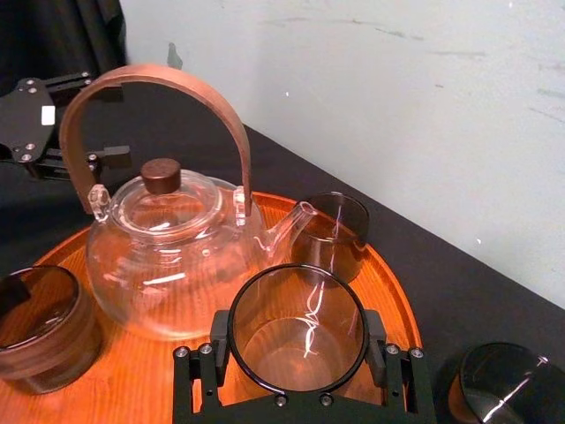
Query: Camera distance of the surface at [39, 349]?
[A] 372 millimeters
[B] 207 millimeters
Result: B
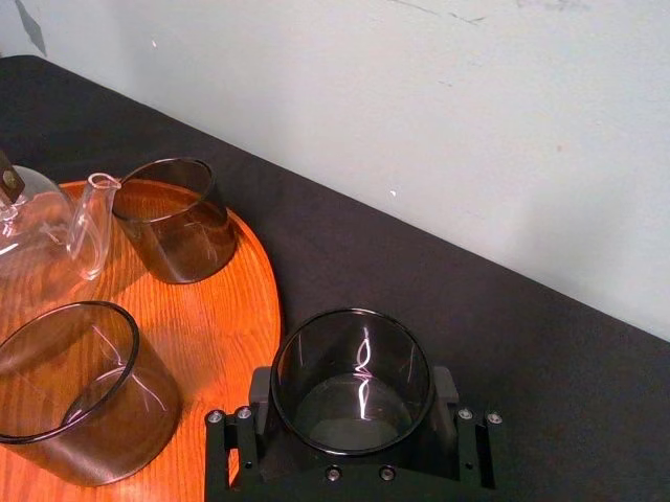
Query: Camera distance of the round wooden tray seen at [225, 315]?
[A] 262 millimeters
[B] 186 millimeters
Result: A
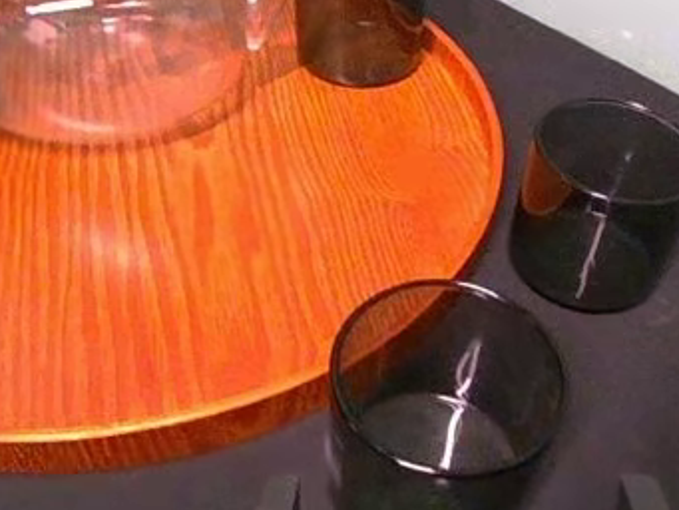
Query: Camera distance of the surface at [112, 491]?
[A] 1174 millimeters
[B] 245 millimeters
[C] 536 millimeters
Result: B
